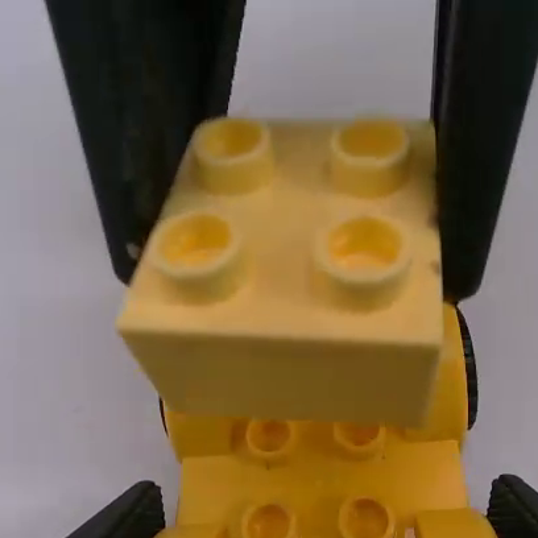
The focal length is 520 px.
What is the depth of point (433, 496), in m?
0.08
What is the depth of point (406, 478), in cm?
8.4
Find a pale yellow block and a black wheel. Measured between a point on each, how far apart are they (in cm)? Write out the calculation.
Pale yellow block: at (273, 343), depth ~ 4.8 cm
Black wheel: at (475, 401), depth ~ 9.8 cm
Gap in the image plane ~ 3.6 cm
Depth gap = 9.8 - 4.8 = 5.0 cm
Total distance = sqrt(gap in the image plane**2 + depth gap**2) = sqrt(3.6**2 + 5.0**2) = 6.2 cm
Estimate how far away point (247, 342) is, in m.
0.05
